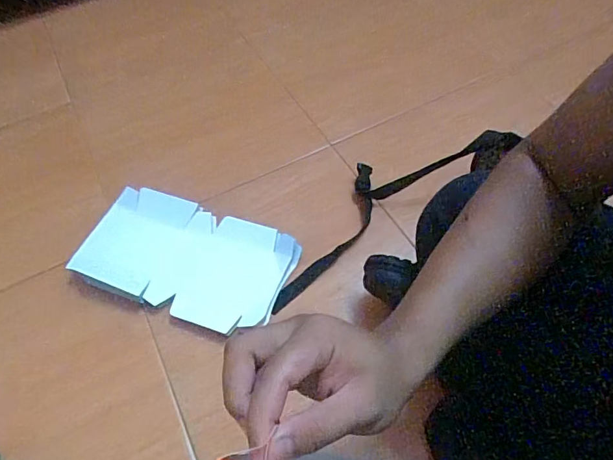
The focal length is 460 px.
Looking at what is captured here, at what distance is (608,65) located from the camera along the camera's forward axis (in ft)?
1.106

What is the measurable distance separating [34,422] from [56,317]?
154 millimetres

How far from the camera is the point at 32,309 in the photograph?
737 mm

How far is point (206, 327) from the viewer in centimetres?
64.4

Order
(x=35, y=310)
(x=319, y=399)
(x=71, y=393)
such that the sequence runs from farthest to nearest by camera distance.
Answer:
(x=35, y=310) → (x=71, y=393) → (x=319, y=399)

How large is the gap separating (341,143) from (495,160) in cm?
27.5

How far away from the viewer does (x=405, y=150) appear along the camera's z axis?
847 millimetres

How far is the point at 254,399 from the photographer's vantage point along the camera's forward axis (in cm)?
25.6

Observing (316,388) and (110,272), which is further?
(110,272)

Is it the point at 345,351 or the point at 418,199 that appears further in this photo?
the point at 418,199

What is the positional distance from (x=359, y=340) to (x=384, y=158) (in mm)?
598

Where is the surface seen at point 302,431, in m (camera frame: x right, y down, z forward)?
(-0.002, 0.107, 0.245)

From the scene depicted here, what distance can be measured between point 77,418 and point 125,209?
316mm

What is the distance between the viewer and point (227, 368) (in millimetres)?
276

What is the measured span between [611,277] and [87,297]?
695mm

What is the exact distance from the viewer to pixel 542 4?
86.7 centimetres

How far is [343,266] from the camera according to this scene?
0.701 metres

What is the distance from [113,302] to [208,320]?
18.6 centimetres

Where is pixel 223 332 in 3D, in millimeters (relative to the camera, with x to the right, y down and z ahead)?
(-115, 141, 634)

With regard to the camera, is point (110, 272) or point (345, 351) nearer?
point (345, 351)

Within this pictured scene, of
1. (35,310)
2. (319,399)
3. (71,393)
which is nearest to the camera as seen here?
(319,399)

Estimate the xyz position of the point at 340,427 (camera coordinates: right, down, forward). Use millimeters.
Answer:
(19, 111, 257)

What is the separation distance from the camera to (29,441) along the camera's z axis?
61.2 centimetres
